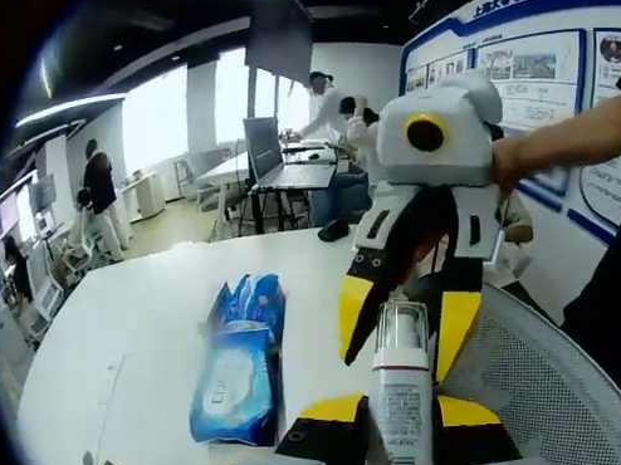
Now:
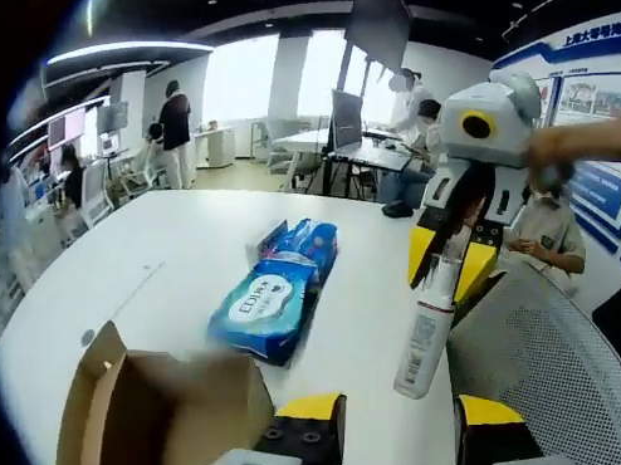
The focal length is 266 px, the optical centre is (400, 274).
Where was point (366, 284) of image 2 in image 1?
[323, 330]
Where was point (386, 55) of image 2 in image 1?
[294, 68]
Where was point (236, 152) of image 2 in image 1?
[166, 196]
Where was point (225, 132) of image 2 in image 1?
[151, 178]
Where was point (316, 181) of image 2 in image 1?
[247, 210]
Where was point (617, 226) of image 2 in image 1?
[558, 184]
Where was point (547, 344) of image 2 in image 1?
[519, 359]
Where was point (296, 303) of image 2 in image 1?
[262, 377]
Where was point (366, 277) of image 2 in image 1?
[321, 321]
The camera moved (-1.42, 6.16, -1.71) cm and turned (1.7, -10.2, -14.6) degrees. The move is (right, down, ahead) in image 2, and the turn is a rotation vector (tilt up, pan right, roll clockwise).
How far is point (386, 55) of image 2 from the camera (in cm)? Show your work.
In image 1: (294, 68)
Lens distortion: too large to triangulate
Depth by eye ~ 77.8 cm
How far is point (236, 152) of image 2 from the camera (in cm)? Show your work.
In image 1: (166, 196)
Lens distortion: too large to triangulate
Depth by eye ~ 356.4 cm
